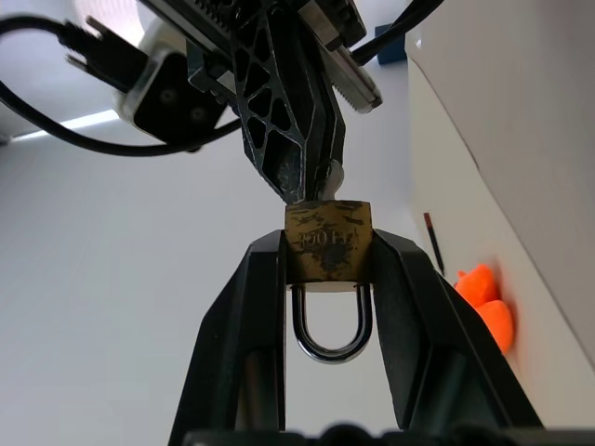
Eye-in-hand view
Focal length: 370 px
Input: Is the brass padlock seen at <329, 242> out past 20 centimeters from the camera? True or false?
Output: false
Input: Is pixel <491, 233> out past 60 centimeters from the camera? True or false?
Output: false
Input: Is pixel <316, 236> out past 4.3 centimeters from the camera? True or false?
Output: true
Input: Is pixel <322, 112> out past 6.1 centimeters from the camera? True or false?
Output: true
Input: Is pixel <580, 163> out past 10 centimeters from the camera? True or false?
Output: true
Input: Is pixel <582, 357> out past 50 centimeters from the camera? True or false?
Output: false
